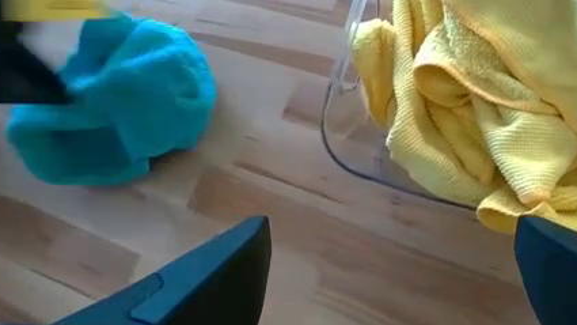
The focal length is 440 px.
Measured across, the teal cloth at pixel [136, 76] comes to 93 millimeters.
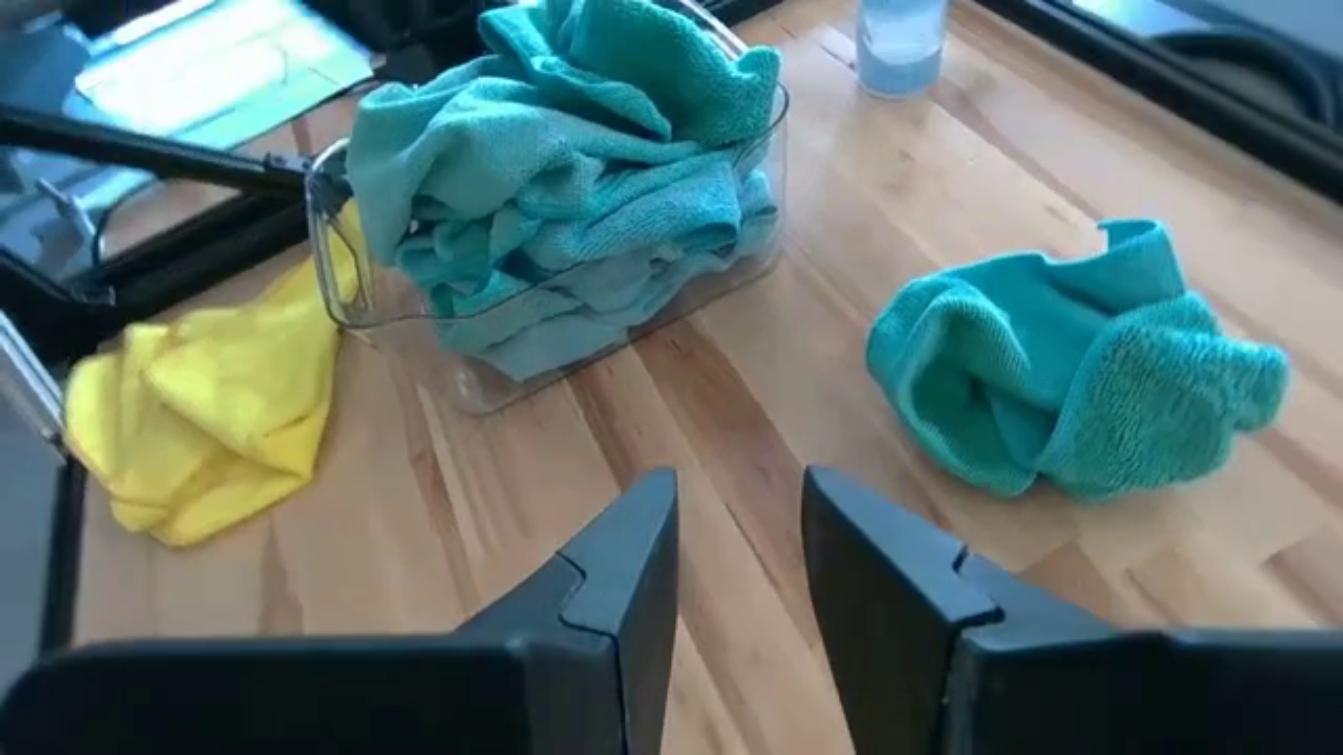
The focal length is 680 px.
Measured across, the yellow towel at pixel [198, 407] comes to 178 millimeters.
